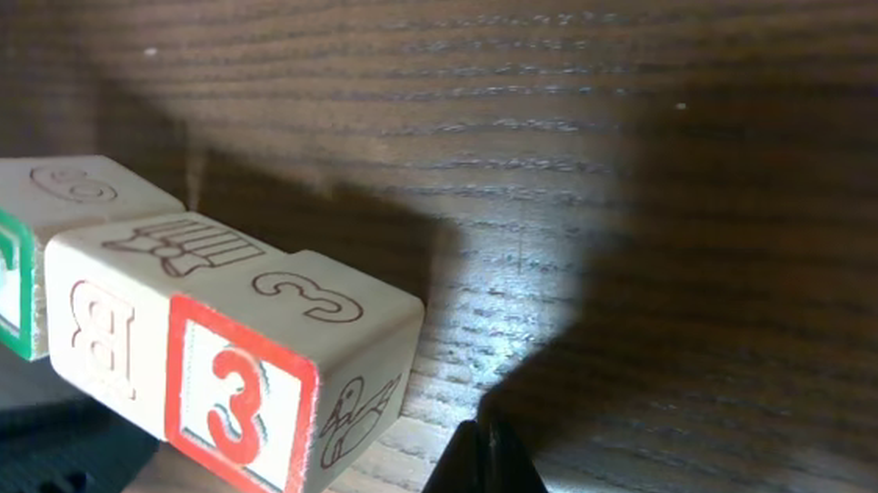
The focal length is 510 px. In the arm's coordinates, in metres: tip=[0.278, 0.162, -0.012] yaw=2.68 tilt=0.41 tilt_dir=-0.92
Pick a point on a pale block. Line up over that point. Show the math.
Pale block: pixel (291, 340)
Going straight down, the gripper lands at: (486, 452)
Error right in the image ~ -0.019 m
Error up in the image ~ 0.030 m
Image right, in the arm's axes = (cos(yaw), sin(yaw)) = (cos(2.68), sin(2.68)) = (-0.895, 0.445)
Image up, in the arm's axes = (-sin(yaw), cos(yaw)) = (-0.445, -0.895)
Move = error right * image right + error up * image up = -0.019 * (-0.895, 0.445) + 0.030 * (-0.445, -0.895) = (0.004, -0.035) m
Target = tip + move = (0.278, 0.162) + (0.004, -0.035) = (0.282, 0.127) m
Length of the move = sqrt(0.004**2 + (-0.035)**2) = 0.035 m
Already lined up (within 0.02 m)? 0.035 >= 0.02, so no
